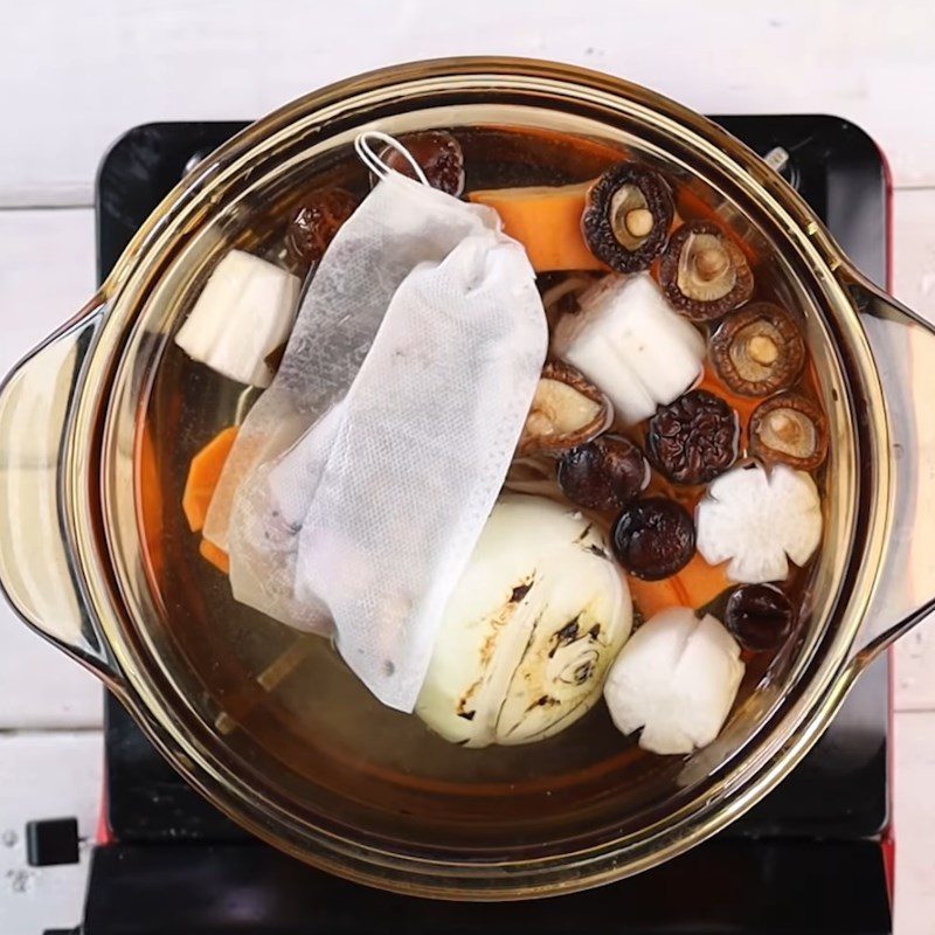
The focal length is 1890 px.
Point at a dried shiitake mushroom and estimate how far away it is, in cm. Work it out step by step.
Location: (628, 216)
Edges: (620, 271), (635, 163)
Size in pixels = sqrt((635 - 620)^2 + (271 - 163)^2) = 109 px
Physical size ≈ 3.7 cm
Distance from the camera = focal length * physical size / size in pixels = 1890 * 3.7 / 109 = 64.2 cm
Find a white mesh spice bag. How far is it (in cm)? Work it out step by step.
Location: (383, 429)
Edges: (341, 653), (449, 195)
Size in pixels = sqrt((449 - 341)^2 + (653 - 195)^2) = 471 px
Physical size ≈ 15.8 cm
Distance from the camera = focal length * physical size / size in pixels = 1890 * 15.8 / 471 = 63.4 cm
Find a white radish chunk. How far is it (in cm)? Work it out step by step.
Location: (631, 345)
Edges: (581, 298), (683, 392)
Size in pixels = sqrt((683 - 581)^2 + (392 - 298)^2) = 139 px
Physical size ≈ 4.7 cm
Distance from the camera = focal length * physical size / size in pixels = 1890 * 4.7 / 139 = 63.9 cm
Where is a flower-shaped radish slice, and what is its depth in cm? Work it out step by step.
Location: (674, 681)
Edges: (641, 746), (710, 616)
Size in pixels = sqrt((710 - 641)^2 + (746 - 616)^2) = 147 px
Physical size ≈ 5.0 cm
Distance from the camera = focal length * physical size / size in pixels = 1890 * 5.0 / 147 = 64.3 cm
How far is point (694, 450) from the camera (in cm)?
64.1
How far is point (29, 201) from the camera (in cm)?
74.2
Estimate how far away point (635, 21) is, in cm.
72.8
